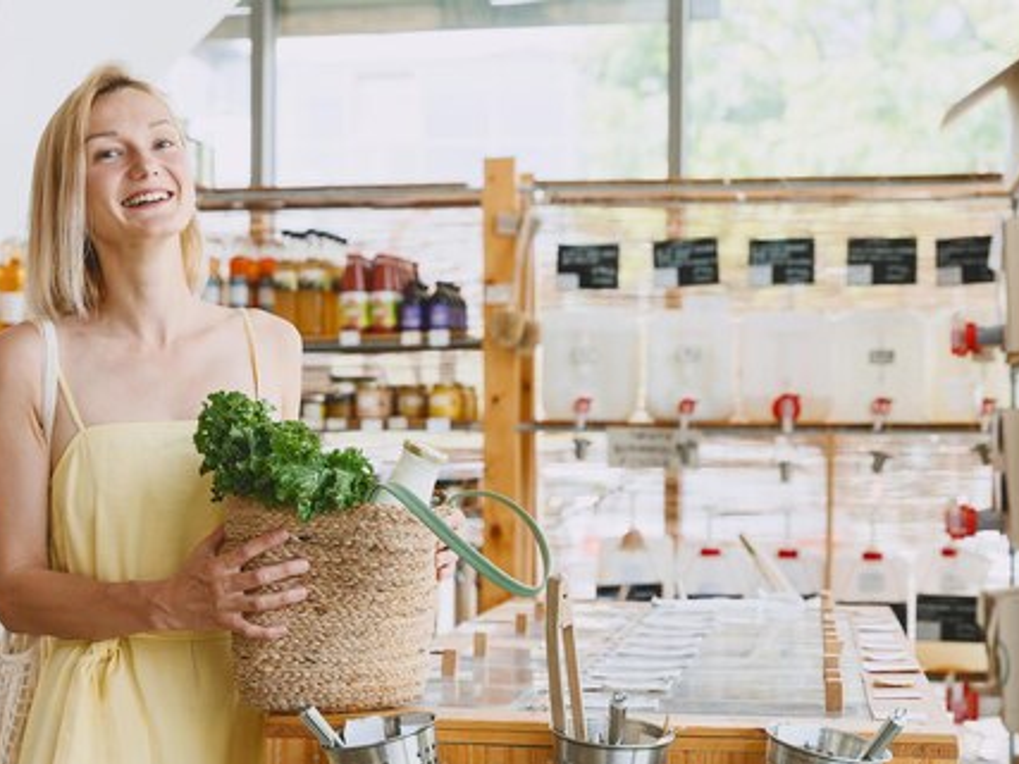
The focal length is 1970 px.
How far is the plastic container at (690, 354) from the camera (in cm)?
551.6
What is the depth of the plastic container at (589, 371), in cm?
557.8
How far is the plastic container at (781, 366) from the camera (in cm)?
546.1
